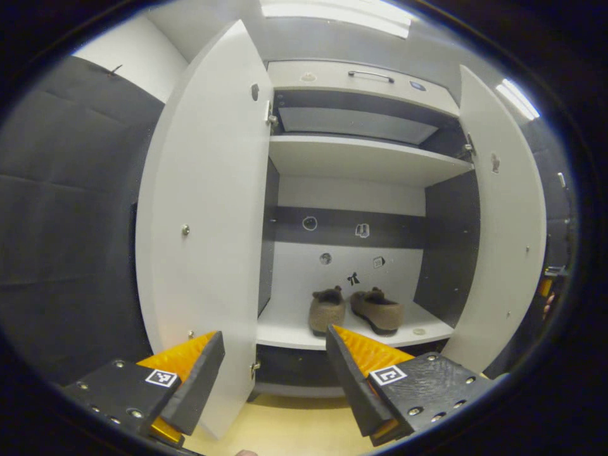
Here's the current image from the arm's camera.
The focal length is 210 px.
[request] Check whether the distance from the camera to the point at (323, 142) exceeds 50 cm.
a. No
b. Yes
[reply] a
